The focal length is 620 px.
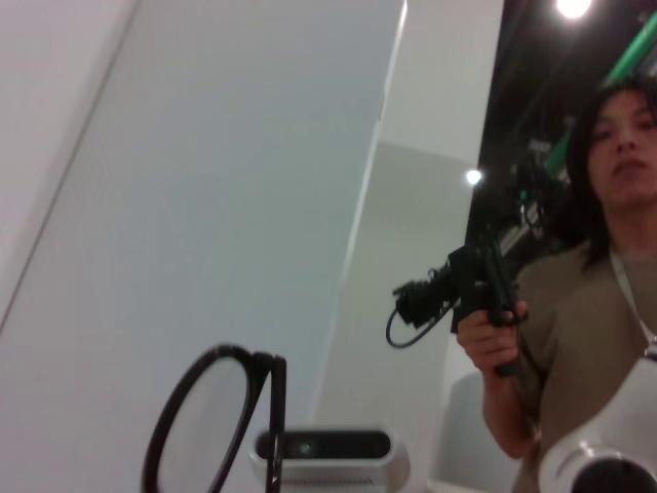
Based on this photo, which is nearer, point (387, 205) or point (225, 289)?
point (225, 289)

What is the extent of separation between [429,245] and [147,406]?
121.7 cm

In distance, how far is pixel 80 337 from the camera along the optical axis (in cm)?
74.8

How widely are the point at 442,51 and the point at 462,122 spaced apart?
0.264 metres

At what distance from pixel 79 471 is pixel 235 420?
7.00 inches

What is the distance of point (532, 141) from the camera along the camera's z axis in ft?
14.152

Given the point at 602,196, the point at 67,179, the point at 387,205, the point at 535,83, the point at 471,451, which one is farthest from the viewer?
the point at 535,83

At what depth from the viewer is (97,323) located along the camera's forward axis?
0.753 m

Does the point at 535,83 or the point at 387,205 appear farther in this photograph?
the point at 535,83

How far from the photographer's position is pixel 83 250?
0.779 m

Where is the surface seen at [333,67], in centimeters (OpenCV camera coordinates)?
(1.6, -25.5, 87.6)

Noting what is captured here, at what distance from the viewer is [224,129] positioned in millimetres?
838

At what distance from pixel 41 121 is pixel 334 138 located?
1.180 ft

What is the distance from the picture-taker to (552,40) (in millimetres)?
3562

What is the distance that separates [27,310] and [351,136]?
461mm

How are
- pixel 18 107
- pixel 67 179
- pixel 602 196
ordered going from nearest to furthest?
pixel 18 107 → pixel 67 179 → pixel 602 196

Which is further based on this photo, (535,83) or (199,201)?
(535,83)

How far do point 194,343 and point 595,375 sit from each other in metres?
0.556

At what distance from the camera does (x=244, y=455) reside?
0.719 metres

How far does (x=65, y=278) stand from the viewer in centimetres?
76.8

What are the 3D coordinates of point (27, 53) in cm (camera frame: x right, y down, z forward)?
(-31.9, -21.3, 68.6)

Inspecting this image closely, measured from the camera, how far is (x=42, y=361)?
73.8 centimetres

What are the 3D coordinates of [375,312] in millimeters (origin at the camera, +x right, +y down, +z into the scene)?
(145, 171, 1687)
